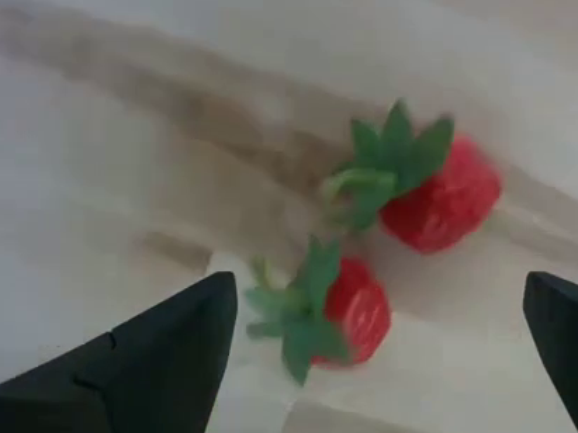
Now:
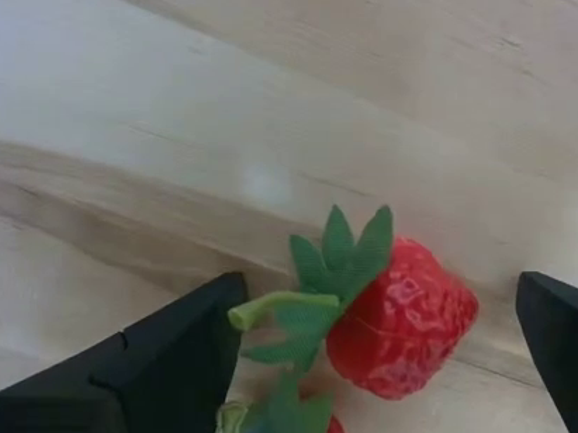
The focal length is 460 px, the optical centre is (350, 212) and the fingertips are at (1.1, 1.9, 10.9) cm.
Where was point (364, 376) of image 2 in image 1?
[408, 236]
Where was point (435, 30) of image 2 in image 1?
out of view
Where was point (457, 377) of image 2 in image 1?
[480, 241]
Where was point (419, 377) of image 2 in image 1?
[450, 241]
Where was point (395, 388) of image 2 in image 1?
[430, 248]
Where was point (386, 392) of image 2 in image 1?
[422, 250]
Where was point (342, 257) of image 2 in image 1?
[400, 146]
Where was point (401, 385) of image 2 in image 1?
[435, 246]
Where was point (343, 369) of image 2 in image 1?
[391, 229]
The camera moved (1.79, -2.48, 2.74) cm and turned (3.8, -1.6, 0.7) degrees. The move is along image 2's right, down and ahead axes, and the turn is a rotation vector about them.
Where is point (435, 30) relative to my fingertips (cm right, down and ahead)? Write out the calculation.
Match in image 1: out of view, so can't triangulate
Depth ~ 9.4 cm
Right of the camera = (x - centre x) * depth / focal length = (435 - 350) * 9.4 / 460 = 1.7 cm
Down from the camera = (y - centre y) * depth / focal length = (30 - 212) * 9.4 / 460 = -3.7 cm
From the fingertips = (right, down, depth) - fingertips = (1.7, -3.7, 9.4) - (1.1, 1.9, 10.9) = (0.6, -5.6, -1.5) cm
Would closing now pinch that exact spot? no
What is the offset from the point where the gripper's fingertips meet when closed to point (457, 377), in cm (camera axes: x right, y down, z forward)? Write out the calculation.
Match in image 1: (480, 241)
Lens distortion: small
With the camera's turn undone = (480, 241) rotated by (-3.8, 1.6, -0.7) degrees = (495, 270)
Disparity in y = 270 - 377 = -107 px
Pixels from centre = 270 - 212 = 58 px
Depth = (focal length * move down - pixels from centre * move ahead) / disparity = (460 * (-2.48) - 58 * 2.74) / (-107) = (-1140.8 - 158.92) / (-107) = -1299.72 / (-107) = 12.1 cm
Right of the camera = (x - centre x) * depth / focal length = (457 - 350) * 12.1 / 460 = 2.8 cm
Down from the camera = (y - centre y) * depth / focal length = (377 - 212) * 12.1 / 460 = 4.3 cm
From the fingertips = (right, down, depth) - fingertips = (2.8, 4.3, 12.1) - (1.1, 1.9, 10.9) = (1.7, 2.4, 1.2) cm
Would closing now pinch that exact spot? no
